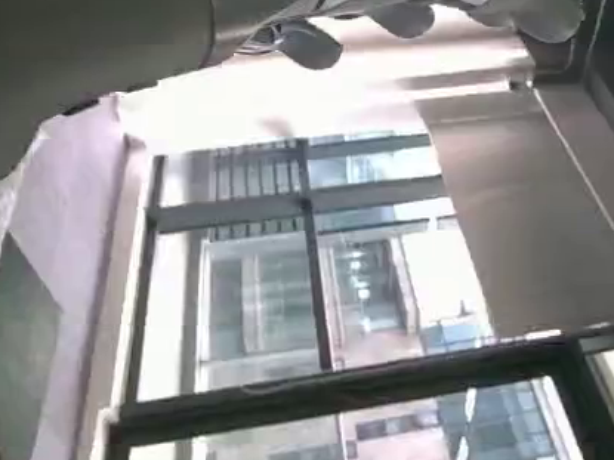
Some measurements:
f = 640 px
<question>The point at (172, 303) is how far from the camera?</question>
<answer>About 3.55 meters.</answer>
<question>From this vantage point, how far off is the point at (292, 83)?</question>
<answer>About 3.85 meters.</answer>
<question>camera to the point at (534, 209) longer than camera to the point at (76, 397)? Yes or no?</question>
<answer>Yes.</answer>
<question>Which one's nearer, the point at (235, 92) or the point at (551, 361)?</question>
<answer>The point at (551, 361).</answer>
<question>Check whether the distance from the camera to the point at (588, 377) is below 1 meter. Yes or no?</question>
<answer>No.</answer>
